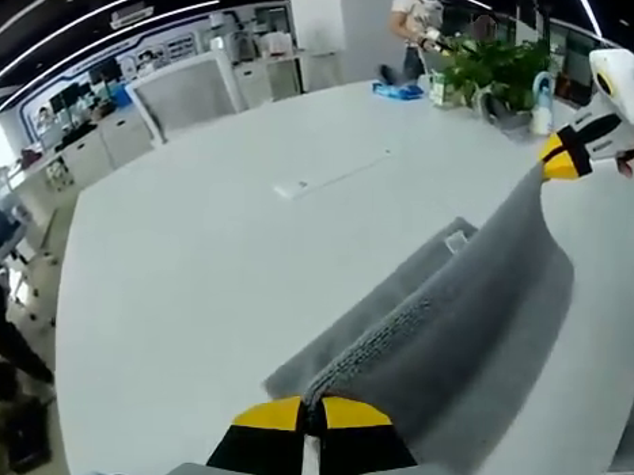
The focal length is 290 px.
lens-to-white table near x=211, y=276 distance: 0.351 m
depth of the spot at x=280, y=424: 0.080 m
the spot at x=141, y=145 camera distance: 1.986 m
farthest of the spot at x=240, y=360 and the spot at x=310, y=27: the spot at x=310, y=27
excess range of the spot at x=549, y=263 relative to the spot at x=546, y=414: 0.105 m
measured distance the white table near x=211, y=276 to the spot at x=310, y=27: 3.811 m
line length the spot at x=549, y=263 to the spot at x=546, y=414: 0.184 m
